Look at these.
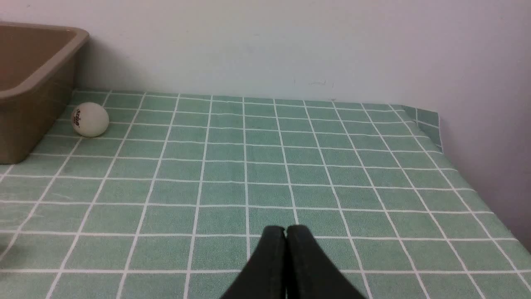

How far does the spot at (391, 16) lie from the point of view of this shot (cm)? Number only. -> 54.7
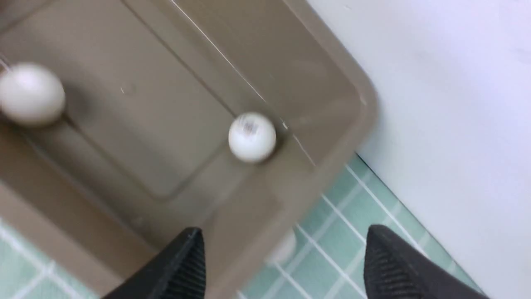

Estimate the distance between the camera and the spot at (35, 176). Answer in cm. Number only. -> 23.6
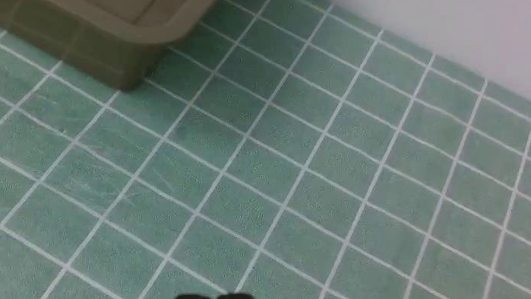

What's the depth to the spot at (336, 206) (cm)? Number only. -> 49.4
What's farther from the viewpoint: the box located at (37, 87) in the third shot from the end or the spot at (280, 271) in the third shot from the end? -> box located at (37, 87) in the third shot from the end
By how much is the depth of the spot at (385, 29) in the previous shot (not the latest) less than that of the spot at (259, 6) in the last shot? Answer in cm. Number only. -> 34.0
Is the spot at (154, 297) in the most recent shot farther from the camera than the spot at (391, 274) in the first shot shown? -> yep
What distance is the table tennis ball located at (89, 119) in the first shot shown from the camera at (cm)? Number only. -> 43.4
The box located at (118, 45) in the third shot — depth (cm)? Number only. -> 43.7
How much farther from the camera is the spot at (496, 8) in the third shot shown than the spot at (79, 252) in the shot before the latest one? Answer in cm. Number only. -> 36.7
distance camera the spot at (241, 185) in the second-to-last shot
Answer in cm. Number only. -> 33.6
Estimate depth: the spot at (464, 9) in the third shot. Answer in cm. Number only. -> 57.7
